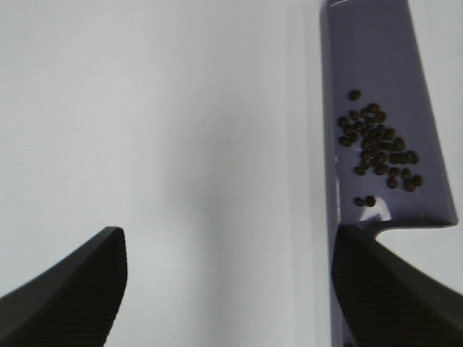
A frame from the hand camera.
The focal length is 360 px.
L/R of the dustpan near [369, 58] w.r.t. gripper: right
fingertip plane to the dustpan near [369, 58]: 9.4 inches
